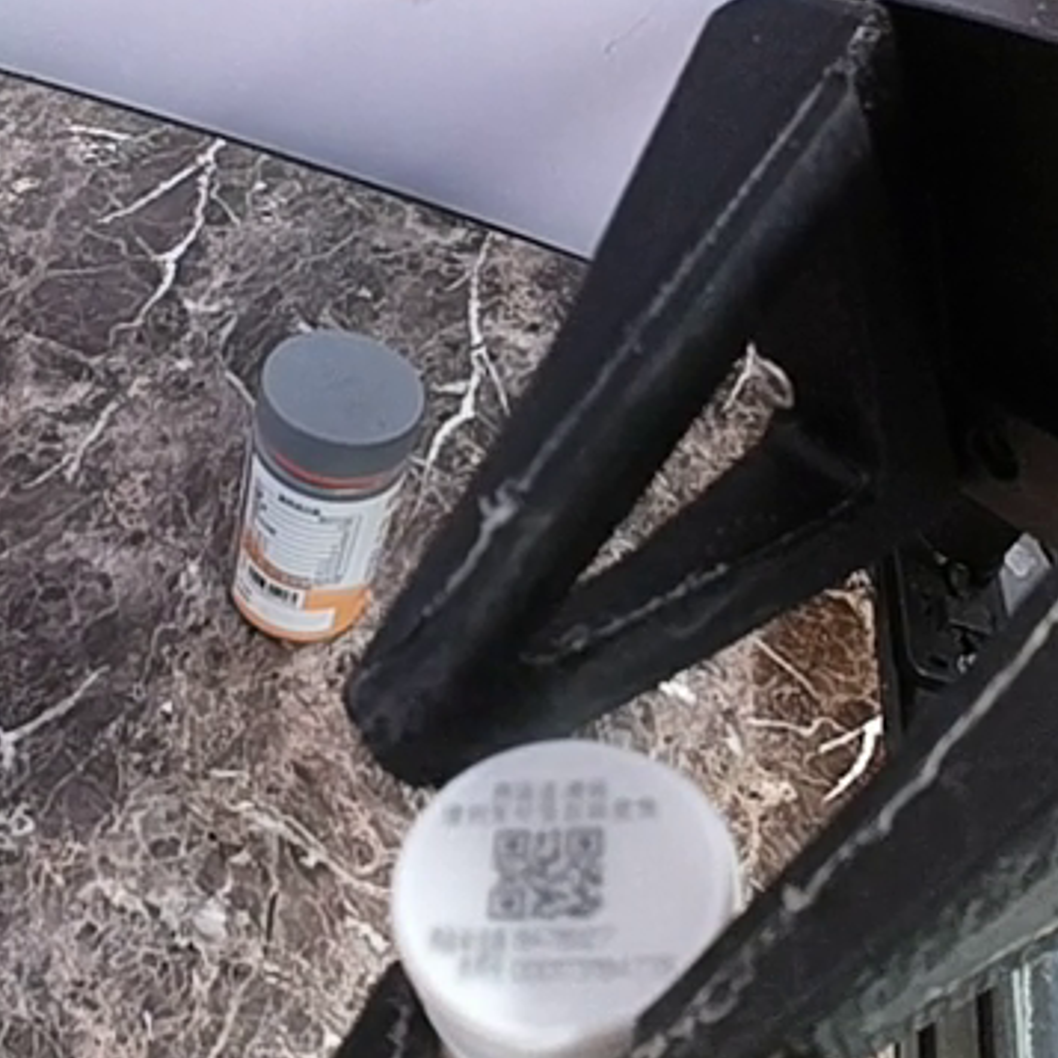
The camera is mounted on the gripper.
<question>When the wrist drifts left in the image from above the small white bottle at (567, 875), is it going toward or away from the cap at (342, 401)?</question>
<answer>toward</answer>
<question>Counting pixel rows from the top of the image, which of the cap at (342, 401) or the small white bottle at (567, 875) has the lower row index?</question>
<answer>the cap</answer>
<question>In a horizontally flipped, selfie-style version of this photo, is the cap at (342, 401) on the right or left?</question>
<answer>right</answer>
